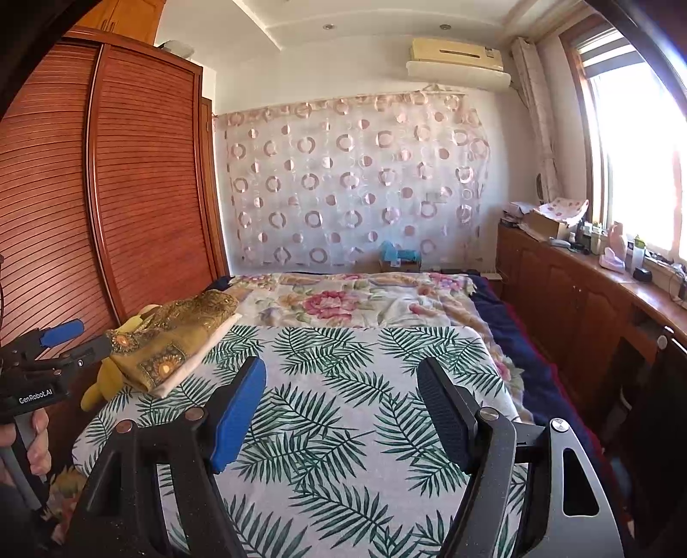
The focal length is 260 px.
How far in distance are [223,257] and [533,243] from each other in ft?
8.350

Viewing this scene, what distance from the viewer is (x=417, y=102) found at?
5.352ft

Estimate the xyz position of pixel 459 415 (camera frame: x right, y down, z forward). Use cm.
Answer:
(3.7, 3.8, 7.2)

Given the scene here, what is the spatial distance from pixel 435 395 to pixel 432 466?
0.591 feet

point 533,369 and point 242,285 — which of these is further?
point 242,285

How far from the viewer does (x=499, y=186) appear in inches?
70.34

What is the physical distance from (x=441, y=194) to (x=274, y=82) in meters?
1.699

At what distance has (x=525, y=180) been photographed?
1.720 meters

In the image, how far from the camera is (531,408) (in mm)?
511

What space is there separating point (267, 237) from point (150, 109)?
1.538 metres

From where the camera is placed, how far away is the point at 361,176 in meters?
1.931

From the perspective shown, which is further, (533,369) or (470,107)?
(470,107)

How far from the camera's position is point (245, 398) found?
0.084m

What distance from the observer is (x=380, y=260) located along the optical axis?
213.2 centimetres

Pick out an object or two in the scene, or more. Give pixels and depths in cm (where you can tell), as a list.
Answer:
- bed [335, 343]: 43.2 cm
- dark blue blanket [523, 356]: 71.4 cm
- low wooden cabinet [579, 300]

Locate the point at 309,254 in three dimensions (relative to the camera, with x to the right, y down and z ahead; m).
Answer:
(-0.267, -0.328, 2.203)

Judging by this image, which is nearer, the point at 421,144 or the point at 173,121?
the point at 173,121

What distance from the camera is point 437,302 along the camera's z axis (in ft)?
3.756
